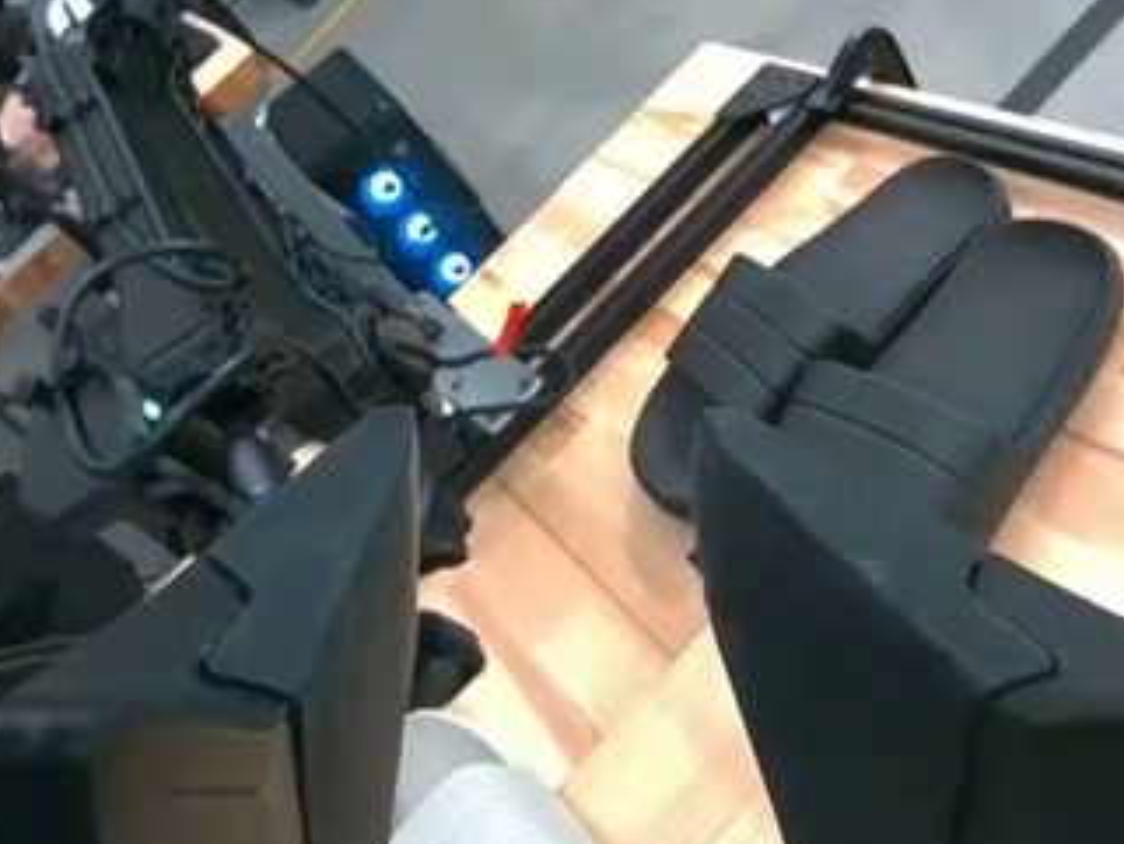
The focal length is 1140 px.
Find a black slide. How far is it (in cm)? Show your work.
Location: (796, 313)
Opposite edges: (631, 451), (979, 168)
Size in the image = sqrt((979 - 631)^2 + (451 - 168)^2) = 449 px
Real size: about 26.4 cm
Depth = focal length * real size / size in the image = 1140 * 26.4 / 449 = 67.0 cm
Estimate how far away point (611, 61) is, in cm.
294.6
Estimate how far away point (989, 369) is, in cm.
57.0
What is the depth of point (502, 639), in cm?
67.2
